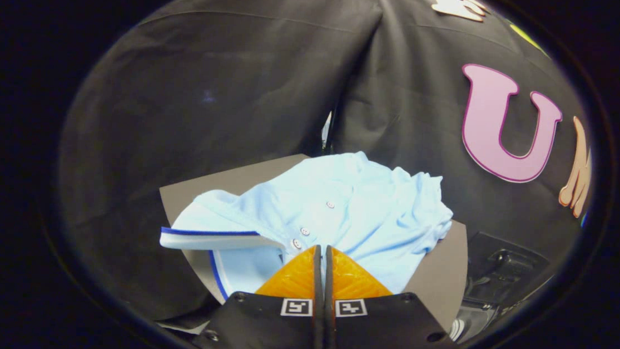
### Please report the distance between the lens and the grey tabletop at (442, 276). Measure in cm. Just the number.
12.2

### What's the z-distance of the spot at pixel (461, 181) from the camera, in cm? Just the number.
33.9

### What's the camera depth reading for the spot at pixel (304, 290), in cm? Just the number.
8.0

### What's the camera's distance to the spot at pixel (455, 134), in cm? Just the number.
32.6

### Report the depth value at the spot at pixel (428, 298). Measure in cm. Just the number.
10.0

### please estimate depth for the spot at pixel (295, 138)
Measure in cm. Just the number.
39.8

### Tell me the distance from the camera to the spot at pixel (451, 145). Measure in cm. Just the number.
34.1

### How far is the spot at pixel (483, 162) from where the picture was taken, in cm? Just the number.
28.4

